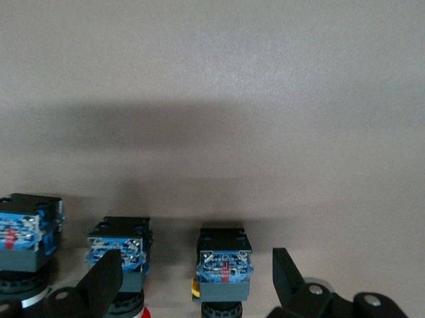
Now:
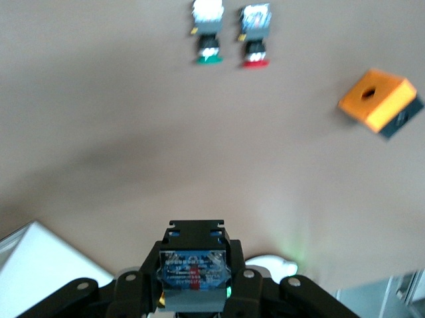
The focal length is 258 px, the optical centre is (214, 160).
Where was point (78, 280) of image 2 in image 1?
on the gripper
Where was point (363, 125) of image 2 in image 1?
out of view
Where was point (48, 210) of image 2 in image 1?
out of view
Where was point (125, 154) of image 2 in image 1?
out of view
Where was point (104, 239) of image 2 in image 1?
out of view
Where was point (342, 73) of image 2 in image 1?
out of view
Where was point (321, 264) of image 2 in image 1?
out of view
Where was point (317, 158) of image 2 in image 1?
out of view
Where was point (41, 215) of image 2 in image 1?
out of view
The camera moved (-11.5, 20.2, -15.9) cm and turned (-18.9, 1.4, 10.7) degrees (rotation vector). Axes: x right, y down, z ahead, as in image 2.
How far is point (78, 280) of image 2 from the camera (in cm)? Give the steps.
In image 1: it moves with the camera, so can't triangulate
Estimated depth ≈ 10.9 cm
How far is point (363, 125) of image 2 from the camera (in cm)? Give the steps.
In image 1: out of view, so can't triangulate
Estimated depth ≈ 47.1 cm
